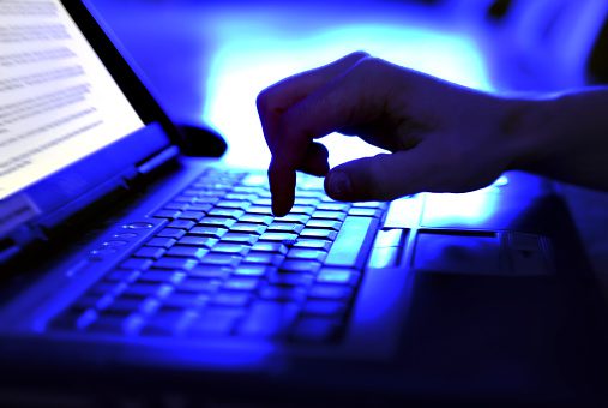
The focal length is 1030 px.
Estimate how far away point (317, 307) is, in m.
0.389
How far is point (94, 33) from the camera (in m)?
0.578
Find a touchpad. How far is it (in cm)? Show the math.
Location: (480, 253)
Opposite edges: (414, 251), (547, 257)
Apparent span = sqrt((547 - 414)**2 + (257 - 251)**2) = 133 px
Actual span ~ 5.7 cm
Depth = focal length * actual span / apparent span = 1030 * 5.7 / 133 = 44.1 cm
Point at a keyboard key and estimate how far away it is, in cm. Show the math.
Location: (268, 319)
Opposite edges: (236, 329), (298, 311)
Apparent span = sqrt((298 - 236)**2 + (329 - 311)**2) = 65 px
Actual span ~ 2.4 cm
Depth = focal length * actual span / apparent span = 1030 * 2.4 / 65 = 38.0 cm
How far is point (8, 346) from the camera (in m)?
0.366
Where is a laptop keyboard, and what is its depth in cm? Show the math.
Location: (236, 268)
Opposite edges: (52, 321), (373, 237)
Apparent span = sqrt((373 - 52)**2 + (321 - 237)**2) = 332 px
Actual span ~ 13.7 cm
Depth = focal length * actual span / apparent span = 1030 * 13.7 / 332 = 42.5 cm
